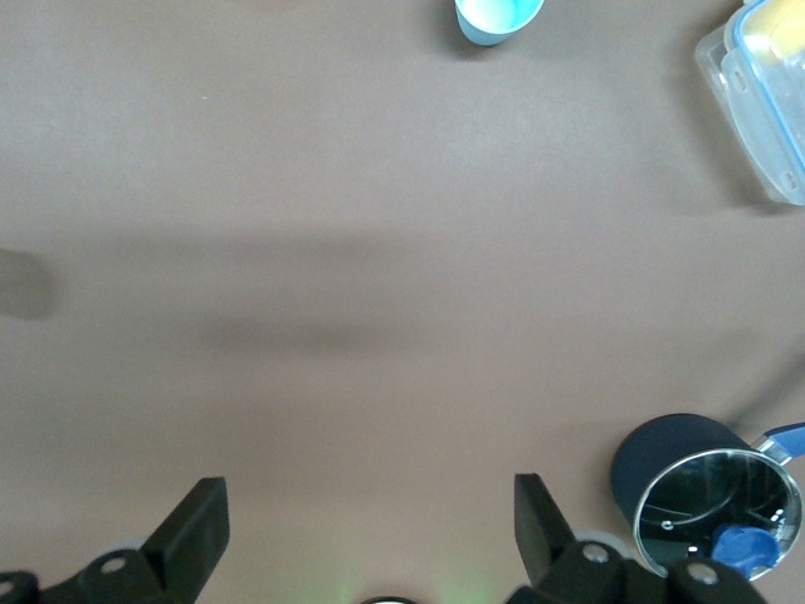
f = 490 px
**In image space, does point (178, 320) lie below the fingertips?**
no

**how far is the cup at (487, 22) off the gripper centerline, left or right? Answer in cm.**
right: 9.0 cm

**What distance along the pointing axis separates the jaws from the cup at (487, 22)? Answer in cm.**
32.4 cm

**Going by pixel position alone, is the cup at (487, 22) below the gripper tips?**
no

